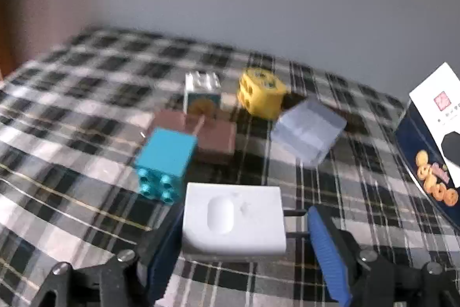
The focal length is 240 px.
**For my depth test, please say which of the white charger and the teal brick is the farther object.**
the teal brick

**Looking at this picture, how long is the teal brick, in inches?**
2.0 inches

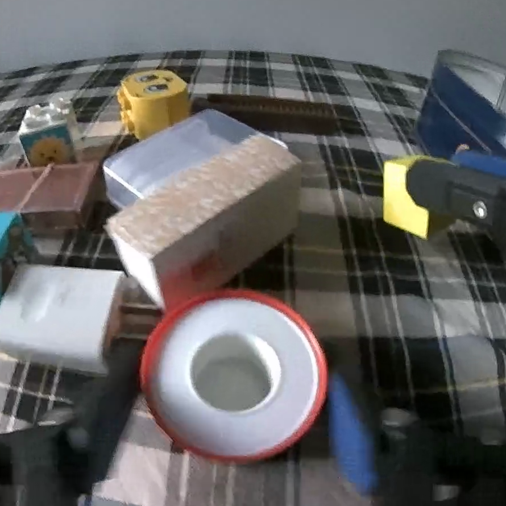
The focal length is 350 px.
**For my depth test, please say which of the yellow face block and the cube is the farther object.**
the yellow face block

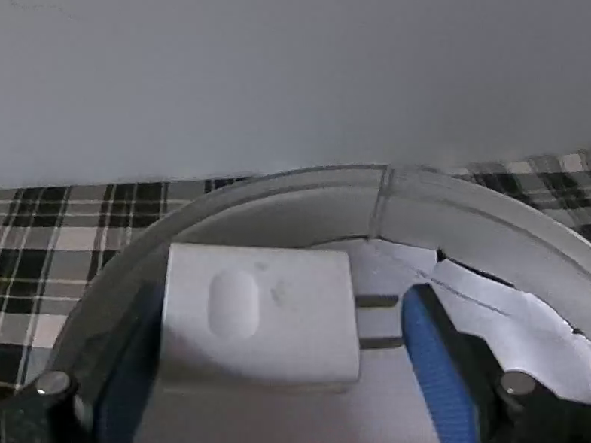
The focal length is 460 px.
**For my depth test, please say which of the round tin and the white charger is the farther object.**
the round tin

